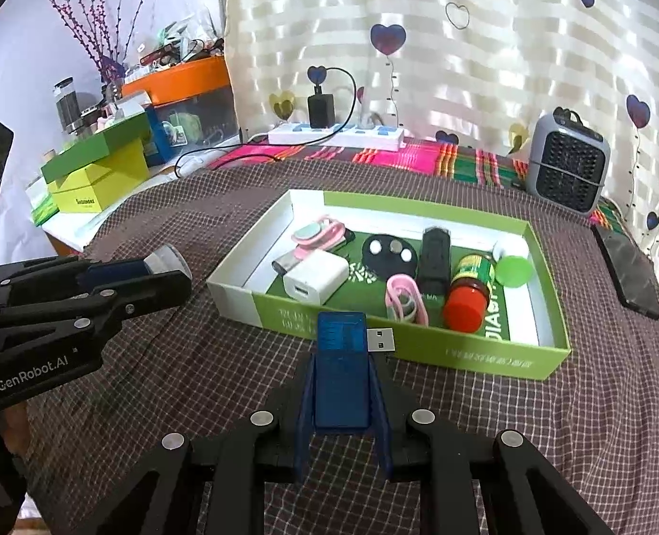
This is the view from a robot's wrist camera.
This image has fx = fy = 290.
(1) depth of the spot at x=187, y=146
Solution: 56.4 centimeters
(2) Give me the range from the camera to the red-capped bottle.
Solution: 17.4 centimeters
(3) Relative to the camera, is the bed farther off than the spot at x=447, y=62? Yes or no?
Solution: There isn't a bed in this view.
